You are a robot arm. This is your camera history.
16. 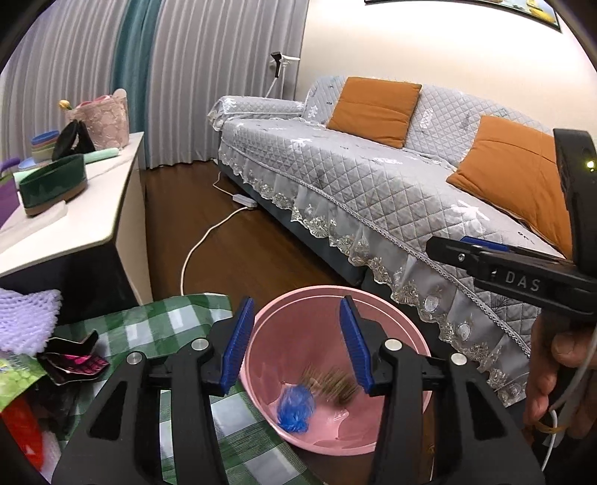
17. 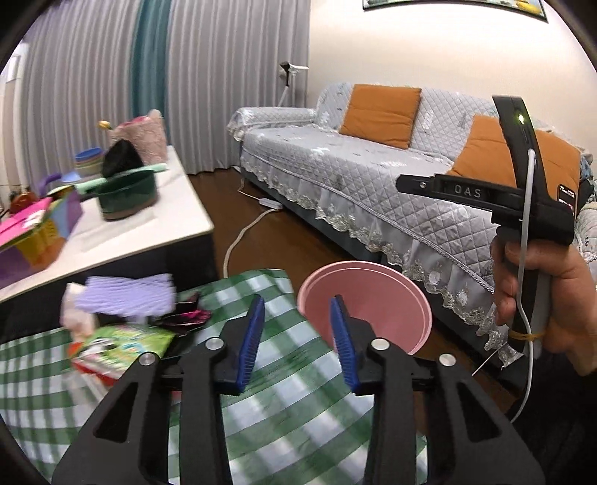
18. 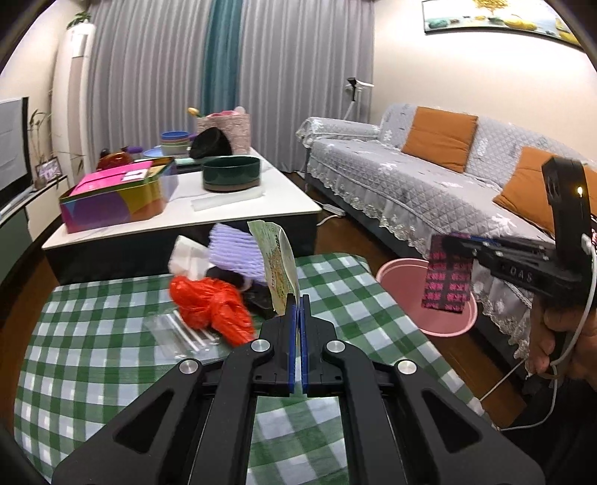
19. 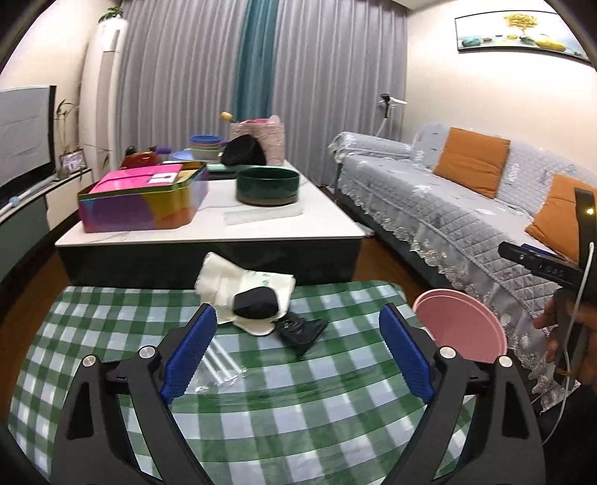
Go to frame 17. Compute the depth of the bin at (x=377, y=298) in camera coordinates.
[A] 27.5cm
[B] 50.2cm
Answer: [B]
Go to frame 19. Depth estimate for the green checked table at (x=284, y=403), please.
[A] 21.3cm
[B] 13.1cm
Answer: [A]
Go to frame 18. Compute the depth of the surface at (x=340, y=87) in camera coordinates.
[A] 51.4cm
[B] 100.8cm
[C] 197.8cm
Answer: [C]
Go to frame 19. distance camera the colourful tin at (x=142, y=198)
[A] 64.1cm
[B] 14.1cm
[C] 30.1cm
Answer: [C]
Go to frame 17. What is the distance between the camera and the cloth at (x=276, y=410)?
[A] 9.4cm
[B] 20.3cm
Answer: [B]
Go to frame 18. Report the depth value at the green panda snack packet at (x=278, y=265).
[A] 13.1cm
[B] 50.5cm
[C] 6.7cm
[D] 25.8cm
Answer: [A]
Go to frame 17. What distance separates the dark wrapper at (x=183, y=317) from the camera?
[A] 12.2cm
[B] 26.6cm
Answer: [B]
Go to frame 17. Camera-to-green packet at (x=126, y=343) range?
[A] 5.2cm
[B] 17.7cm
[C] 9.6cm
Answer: [B]
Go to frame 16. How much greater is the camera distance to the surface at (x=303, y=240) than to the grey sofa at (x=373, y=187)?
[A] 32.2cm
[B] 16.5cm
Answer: [A]
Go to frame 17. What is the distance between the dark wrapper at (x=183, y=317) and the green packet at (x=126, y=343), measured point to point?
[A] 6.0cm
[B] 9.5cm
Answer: [B]
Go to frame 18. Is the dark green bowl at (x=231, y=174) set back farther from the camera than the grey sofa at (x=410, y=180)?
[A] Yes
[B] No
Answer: [B]
